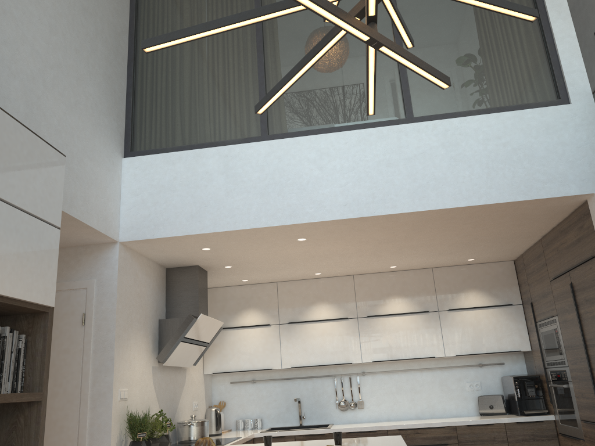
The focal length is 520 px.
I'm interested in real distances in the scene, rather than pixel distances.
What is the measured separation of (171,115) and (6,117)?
6.84ft

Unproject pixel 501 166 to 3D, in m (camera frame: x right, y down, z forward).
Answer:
(1.47, -0.41, 3.70)

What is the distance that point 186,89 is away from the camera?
4.30m

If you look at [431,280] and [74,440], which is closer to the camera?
[74,440]

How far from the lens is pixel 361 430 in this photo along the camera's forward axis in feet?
16.3

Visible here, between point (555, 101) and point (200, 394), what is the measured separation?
432cm

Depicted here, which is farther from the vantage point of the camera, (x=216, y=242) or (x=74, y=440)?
(x=216, y=242)

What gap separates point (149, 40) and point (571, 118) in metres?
3.38

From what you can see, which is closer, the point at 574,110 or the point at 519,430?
the point at 574,110

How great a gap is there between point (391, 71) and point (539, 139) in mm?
1229

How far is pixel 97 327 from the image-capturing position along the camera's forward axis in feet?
12.3

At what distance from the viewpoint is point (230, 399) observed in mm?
5806

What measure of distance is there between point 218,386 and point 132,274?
2.33 meters

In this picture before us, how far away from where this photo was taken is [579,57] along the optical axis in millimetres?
3871

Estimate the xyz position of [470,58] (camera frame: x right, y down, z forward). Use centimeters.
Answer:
(136, -129, 404)

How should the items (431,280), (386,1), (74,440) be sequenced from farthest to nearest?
(431,280) → (74,440) → (386,1)

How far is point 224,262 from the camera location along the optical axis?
476 centimetres

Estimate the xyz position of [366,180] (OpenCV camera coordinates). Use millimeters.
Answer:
(513, -311, 3807)

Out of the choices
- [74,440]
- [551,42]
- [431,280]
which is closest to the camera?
[74,440]

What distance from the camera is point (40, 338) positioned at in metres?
2.38

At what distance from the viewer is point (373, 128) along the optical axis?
12.9 feet

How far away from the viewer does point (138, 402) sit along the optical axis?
3977mm

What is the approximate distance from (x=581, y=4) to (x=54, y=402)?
23.0ft
